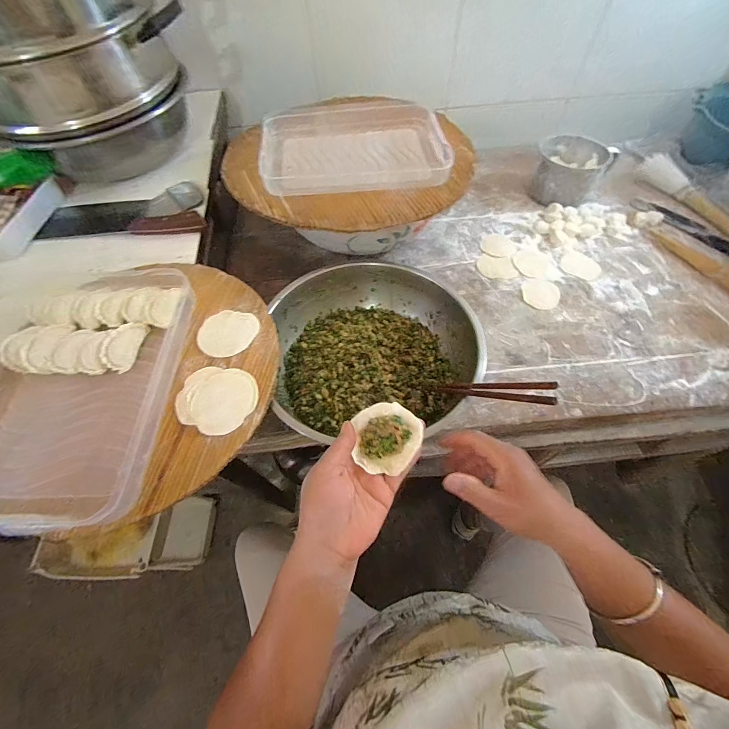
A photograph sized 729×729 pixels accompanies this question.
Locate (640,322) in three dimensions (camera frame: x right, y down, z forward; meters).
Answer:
(0.486, -0.073, 0.593)

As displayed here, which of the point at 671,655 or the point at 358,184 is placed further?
the point at 358,184

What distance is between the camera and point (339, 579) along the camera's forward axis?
28.1 centimetres

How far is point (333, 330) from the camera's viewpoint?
540 mm

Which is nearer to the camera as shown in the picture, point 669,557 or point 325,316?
point 325,316

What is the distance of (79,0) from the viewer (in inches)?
19.02

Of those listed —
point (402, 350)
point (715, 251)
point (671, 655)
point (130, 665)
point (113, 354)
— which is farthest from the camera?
point (130, 665)

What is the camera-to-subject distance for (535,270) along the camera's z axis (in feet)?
2.137

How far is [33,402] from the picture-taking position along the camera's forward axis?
39.0 centimetres

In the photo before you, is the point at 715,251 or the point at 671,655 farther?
the point at 715,251

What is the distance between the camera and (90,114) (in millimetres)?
548

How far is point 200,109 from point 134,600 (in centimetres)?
134.9

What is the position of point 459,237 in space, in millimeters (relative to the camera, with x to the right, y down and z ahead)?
(199, -266, 704)

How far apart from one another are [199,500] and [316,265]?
84.3cm

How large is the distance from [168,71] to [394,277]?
1.824 ft

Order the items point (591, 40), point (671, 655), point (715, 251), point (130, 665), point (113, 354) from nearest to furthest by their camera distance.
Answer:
point (671, 655) → point (113, 354) → point (715, 251) → point (591, 40) → point (130, 665)

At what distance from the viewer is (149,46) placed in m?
0.569

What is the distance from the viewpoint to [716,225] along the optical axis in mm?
700

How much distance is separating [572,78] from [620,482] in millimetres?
1182

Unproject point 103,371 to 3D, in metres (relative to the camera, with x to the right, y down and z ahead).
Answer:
(-0.312, 0.009, 0.402)

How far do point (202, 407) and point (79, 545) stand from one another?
0.814 meters

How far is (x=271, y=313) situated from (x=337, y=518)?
0.316 metres

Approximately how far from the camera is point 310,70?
2.624 feet
